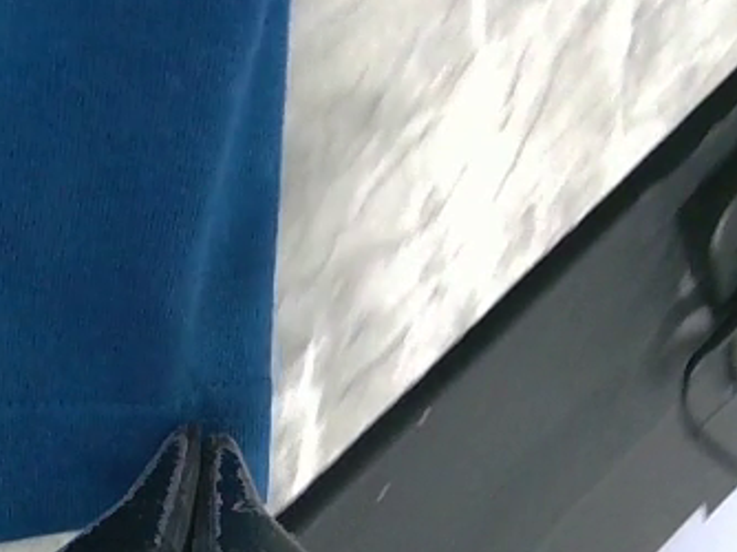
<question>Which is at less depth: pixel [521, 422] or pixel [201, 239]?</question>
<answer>pixel [201, 239]</answer>
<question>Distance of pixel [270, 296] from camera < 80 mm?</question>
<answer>no</answer>
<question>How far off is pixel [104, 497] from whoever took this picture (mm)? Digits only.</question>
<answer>139</answer>
